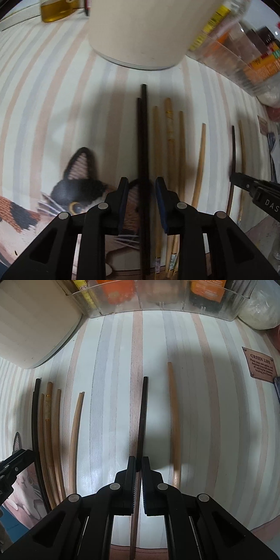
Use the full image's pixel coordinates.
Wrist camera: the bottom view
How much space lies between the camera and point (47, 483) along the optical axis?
13.4 cm

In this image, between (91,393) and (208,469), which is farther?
(91,393)

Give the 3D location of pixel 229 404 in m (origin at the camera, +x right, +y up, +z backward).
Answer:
(0.095, 0.018, -0.118)

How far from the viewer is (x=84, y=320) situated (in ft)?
0.494

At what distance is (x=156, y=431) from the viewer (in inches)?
4.91

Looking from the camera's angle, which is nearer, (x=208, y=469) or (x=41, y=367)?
(x=208, y=469)

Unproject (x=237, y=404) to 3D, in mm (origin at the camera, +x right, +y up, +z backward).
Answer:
(108, 18, -117)

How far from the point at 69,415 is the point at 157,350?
12.3 cm

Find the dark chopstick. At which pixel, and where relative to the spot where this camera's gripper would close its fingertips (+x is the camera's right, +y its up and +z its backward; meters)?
[143, 417], offset (0.003, 0.045, 0.001)

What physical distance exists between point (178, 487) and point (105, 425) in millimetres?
96

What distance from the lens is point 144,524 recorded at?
11.6 centimetres

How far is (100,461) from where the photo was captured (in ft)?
0.421

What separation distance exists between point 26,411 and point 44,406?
0.160 feet

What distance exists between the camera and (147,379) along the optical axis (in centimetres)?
13.0

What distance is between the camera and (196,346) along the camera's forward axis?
0.419 feet

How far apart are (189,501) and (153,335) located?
16.5 centimetres

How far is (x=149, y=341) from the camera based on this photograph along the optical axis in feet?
0.441

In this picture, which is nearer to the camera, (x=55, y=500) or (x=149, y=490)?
(x=149, y=490)
